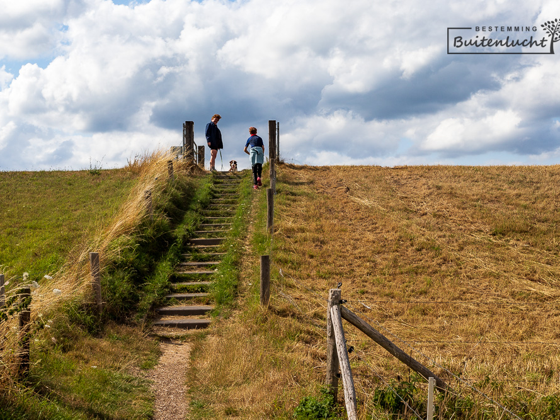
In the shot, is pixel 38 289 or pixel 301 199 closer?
pixel 38 289

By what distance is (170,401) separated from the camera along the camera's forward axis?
6.26 m

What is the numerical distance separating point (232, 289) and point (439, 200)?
34.3 feet

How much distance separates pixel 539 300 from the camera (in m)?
10.1

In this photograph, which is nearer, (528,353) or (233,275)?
(528,353)

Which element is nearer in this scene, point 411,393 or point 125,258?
point 411,393

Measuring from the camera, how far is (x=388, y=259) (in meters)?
11.7

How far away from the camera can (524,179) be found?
20001 mm

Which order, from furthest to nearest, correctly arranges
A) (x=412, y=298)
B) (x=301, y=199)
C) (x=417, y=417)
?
(x=301, y=199) > (x=412, y=298) > (x=417, y=417)

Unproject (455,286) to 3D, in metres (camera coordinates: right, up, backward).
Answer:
(4.21, -1.83, -10.53)

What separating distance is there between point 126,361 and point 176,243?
214 inches

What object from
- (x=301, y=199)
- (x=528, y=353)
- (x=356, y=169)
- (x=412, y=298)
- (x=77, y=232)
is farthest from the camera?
(x=356, y=169)

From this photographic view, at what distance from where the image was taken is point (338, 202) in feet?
53.4

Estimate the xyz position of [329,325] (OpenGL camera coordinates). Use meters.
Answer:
(0.61, -1.42, -5.34)

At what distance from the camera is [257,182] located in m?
17.1

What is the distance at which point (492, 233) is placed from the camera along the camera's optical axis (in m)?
14.1

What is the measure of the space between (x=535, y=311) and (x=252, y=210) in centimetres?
872

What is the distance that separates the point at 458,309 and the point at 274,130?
12404 millimetres

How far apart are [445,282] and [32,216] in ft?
40.6

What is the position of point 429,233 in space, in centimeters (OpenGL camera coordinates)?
(461, -74, -1353)

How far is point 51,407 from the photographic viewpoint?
499 centimetres

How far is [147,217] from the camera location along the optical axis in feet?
40.1

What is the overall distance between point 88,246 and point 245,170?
40.1 feet
